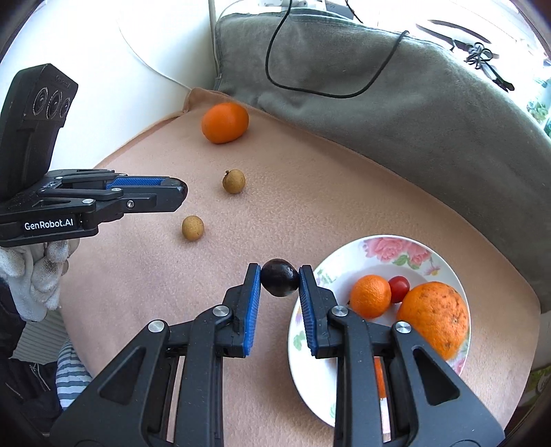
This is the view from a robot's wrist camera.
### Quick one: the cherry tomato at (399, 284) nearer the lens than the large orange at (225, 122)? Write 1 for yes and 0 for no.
1

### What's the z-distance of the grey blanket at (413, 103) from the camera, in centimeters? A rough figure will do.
17 centimeters

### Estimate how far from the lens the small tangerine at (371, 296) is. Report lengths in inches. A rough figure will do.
6 inches

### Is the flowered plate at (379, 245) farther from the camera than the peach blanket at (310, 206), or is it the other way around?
the peach blanket

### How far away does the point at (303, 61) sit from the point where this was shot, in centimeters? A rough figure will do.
22 centimeters

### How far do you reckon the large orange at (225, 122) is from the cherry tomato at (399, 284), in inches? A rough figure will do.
12 inches

